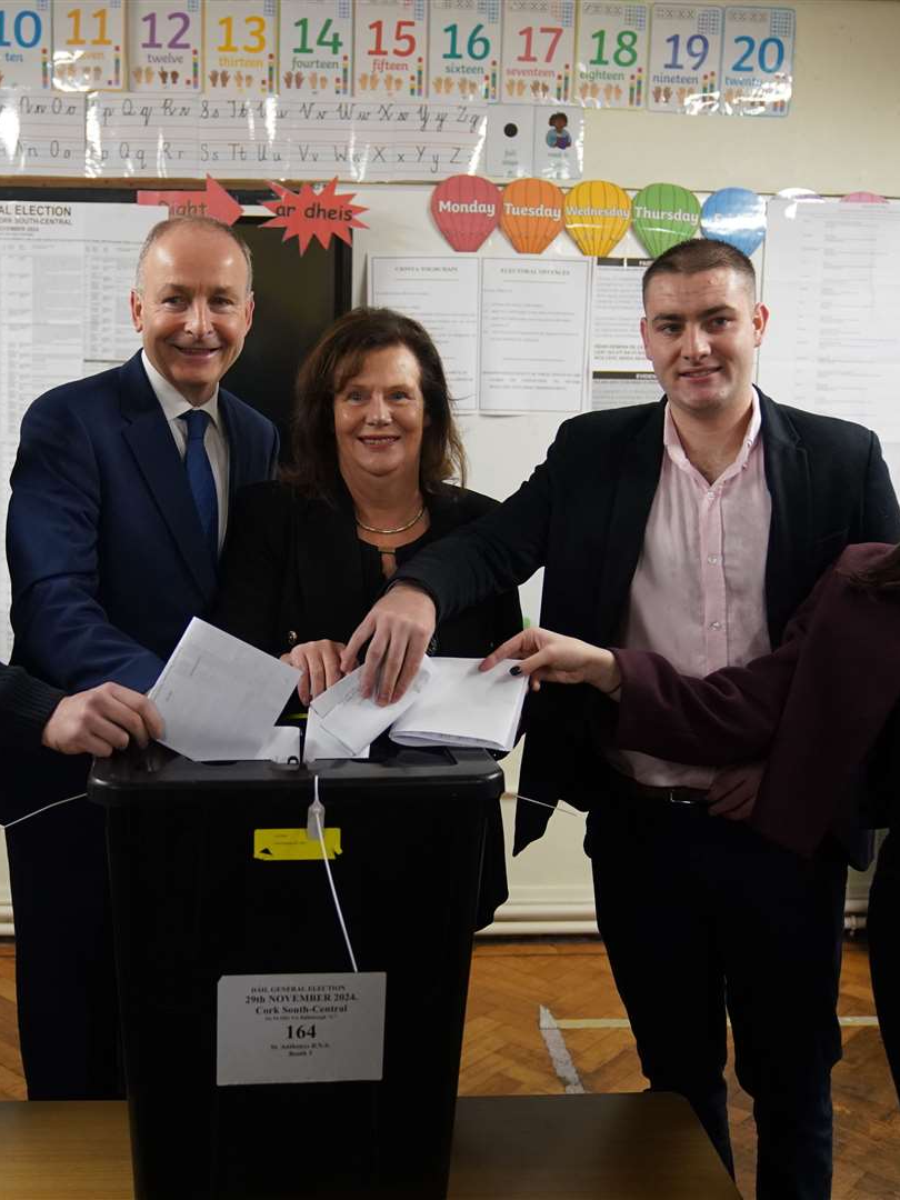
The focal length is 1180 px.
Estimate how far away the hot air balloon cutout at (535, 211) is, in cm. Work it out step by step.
Edges: (531, 178), (531, 255)
Real size ~ 19.1 cm
Size in the image = 255 - 178 = 77 px
Distance = focal length * real size / size in the image = 1180 * 19.1 / 77 = 292.7 cm
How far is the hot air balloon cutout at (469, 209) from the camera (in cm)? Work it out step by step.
Edges: (464, 174), (464, 253)
Real size ~ 19.3 cm
Size in the image = 253 - 174 = 79 px
Distance = focal length * real size / size in the image = 1180 * 19.3 / 79 = 288.3 cm
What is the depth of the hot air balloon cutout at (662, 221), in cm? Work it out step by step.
Edges: (652, 183), (651, 259)
Real size ~ 18.8 cm
Size in the image = sqrt((652 - 651)**2 + (259 - 183)**2) = 76 px
Distance = focal length * real size / size in the image = 1180 * 18.8 / 76 = 291.9 cm
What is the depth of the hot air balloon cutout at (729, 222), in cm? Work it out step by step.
Edges: (742, 187), (742, 253)
Real size ~ 16.5 cm
Size in the image = 253 - 187 = 66 px
Distance = focal length * real size / size in the image = 1180 * 16.5 / 66 = 295.0 cm
